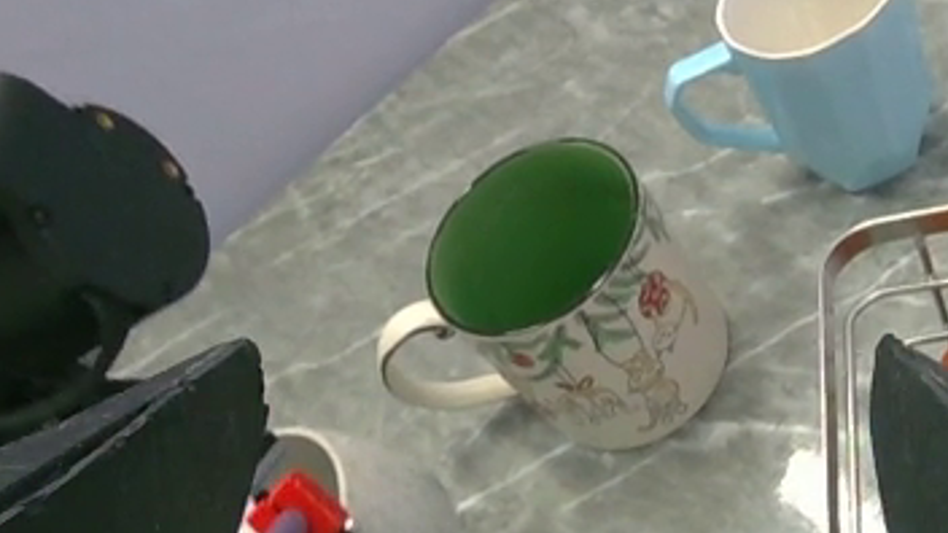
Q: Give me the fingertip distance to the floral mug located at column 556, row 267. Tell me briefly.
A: That's about 38.2 centimeters.
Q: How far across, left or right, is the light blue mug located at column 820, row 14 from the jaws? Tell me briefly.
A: My estimate is 10.7 centimeters to the right.
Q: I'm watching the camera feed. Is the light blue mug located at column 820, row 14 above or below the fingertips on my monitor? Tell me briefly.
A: In the image, the light blue mug located at column 820, row 14 is above the fingertips.
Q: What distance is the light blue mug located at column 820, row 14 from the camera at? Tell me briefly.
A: That's 49.4 centimeters.
